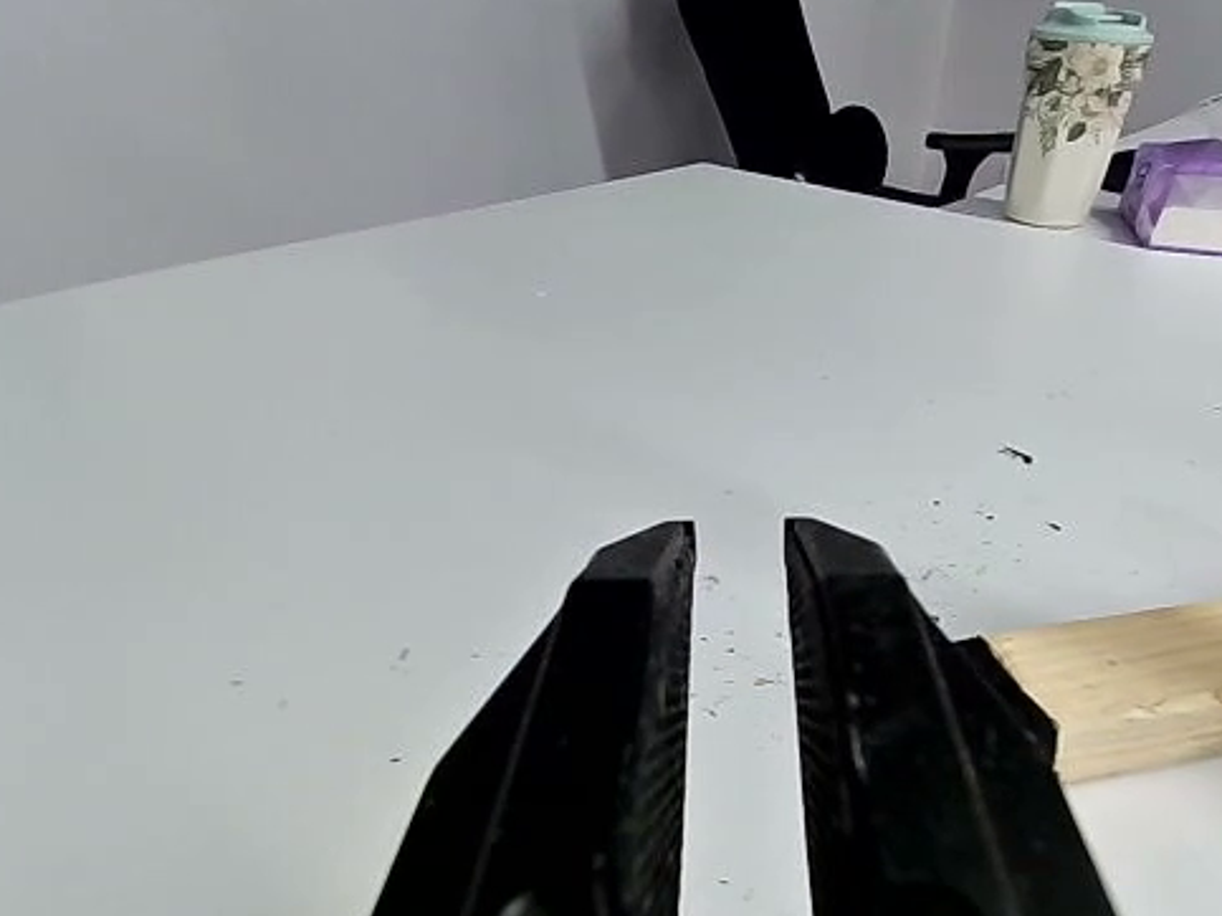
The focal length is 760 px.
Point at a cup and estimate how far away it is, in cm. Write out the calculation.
Position in the image: (1089, 49)
Opposite edges: (1023, 102), (1120, 128)
Size in pixels = √((1120 - 1023)² + (128 - 102)²) = 100 px
True size ≈ 7.4 cm
Distance from the camera = focal length · true size / size in pixels = 760 · 7.4 / 100 = 56.2 cm
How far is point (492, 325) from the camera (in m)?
0.404
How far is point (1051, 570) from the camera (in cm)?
25.5
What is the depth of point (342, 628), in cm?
22.0
